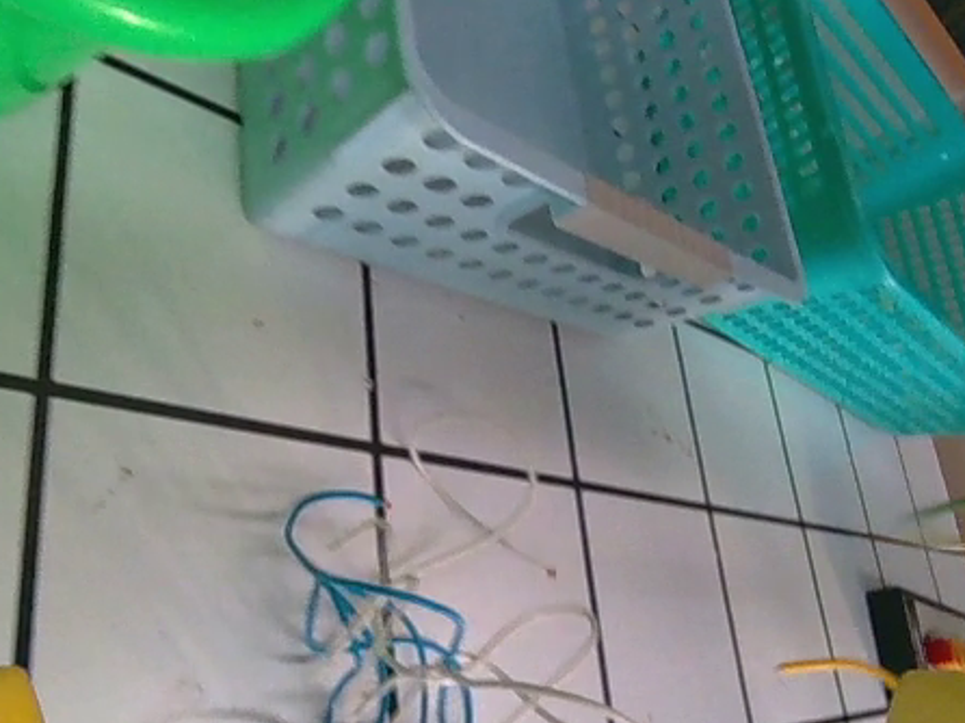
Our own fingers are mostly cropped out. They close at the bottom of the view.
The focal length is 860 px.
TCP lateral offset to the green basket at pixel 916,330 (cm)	right: 22.0
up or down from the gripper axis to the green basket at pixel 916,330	down
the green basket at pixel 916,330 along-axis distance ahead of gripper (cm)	31.1
